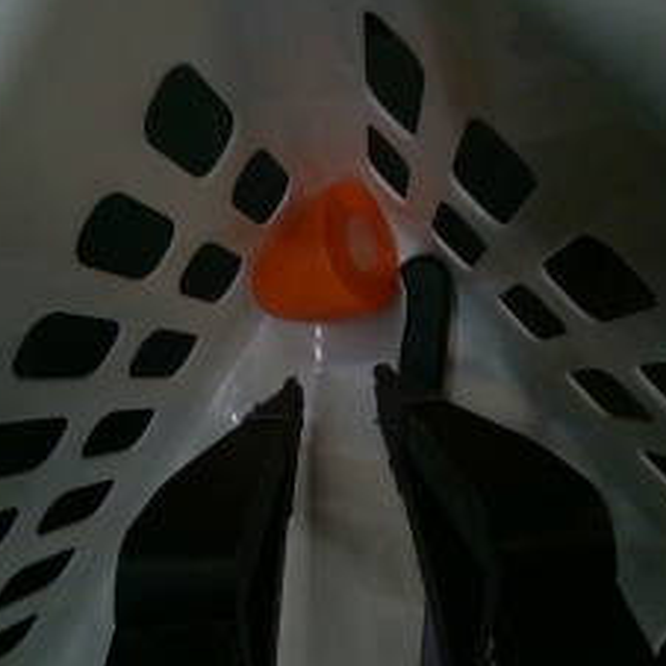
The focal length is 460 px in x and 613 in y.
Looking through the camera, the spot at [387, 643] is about 0.165 metres away.
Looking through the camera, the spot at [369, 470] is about 0.168 metres away.
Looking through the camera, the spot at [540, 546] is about 0.072 metres away.
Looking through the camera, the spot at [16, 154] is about 0.080 metres away.
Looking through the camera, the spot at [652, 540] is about 0.144 metres away.
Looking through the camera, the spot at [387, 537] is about 0.166 metres away.
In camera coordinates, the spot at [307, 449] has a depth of 0.173 metres.
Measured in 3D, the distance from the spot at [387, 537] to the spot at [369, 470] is 0.019 metres.
